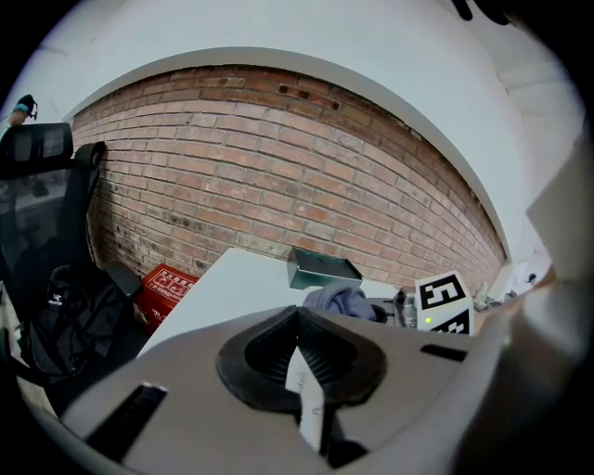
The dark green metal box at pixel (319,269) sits 0.436 m from the camera.
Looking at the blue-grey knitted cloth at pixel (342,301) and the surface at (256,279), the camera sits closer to the blue-grey knitted cloth at pixel (342,301).
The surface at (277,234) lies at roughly 0.528 m from the camera.
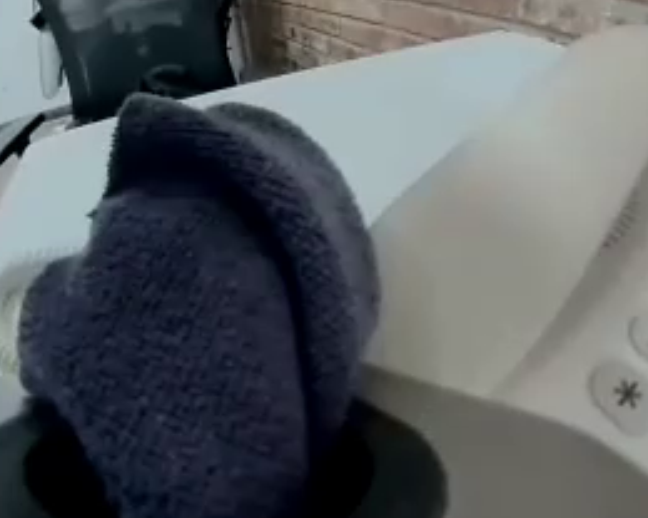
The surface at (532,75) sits 0.340 m from the camera.
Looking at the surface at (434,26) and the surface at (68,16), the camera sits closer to the surface at (434,26).
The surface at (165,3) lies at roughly 0.733 m from the camera.
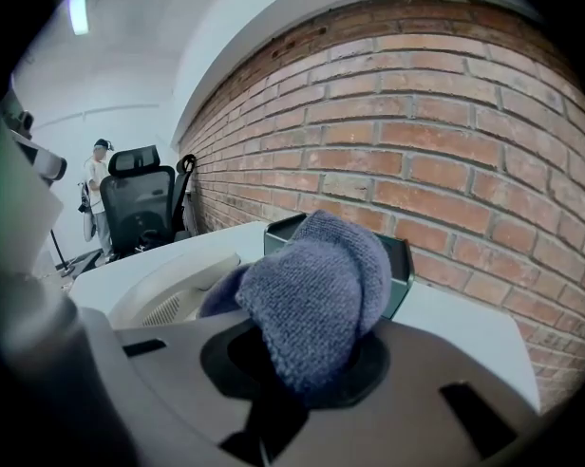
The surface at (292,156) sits 0.373 m from the camera.
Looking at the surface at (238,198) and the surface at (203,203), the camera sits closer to the surface at (238,198).
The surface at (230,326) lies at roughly 0.065 m from the camera.
